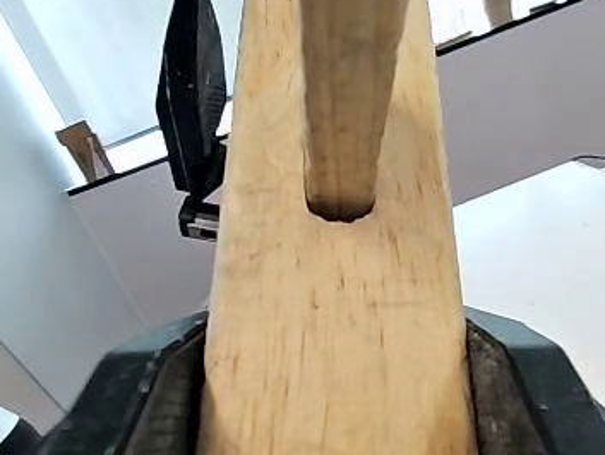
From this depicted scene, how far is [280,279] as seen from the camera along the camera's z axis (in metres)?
0.083

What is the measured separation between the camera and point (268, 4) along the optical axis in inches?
4.77

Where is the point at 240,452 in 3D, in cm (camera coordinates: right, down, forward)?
(-0.9, 3.2, 7.0)

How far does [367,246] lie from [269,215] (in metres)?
0.017

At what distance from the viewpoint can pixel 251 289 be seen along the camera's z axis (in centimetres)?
8.2

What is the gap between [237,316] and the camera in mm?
80

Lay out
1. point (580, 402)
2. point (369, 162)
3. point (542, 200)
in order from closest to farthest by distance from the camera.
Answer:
point (580, 402) → point (369, 162) → point (542, 200)

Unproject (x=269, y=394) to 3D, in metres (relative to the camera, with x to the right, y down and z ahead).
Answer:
(-0.005, 0.024, 0.074)

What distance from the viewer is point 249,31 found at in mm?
118

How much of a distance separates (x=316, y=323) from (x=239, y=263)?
0.64 inches

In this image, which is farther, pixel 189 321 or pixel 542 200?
pixel 542 200

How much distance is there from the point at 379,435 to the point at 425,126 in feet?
0.195

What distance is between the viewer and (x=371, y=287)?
83 millimetres

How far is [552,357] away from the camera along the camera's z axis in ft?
0.214

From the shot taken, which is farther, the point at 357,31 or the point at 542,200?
the point at 542,200

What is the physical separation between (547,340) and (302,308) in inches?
1.42

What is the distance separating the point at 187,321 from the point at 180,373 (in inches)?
0.61

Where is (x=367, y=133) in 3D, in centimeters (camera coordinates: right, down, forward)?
(0.9, -1.3, 7.6)

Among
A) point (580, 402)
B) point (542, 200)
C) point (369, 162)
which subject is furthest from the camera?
point (542, 200)

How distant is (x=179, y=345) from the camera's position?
0.244 feet

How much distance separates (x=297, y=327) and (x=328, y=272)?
1.1 centimetres

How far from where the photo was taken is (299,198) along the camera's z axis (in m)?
0.091
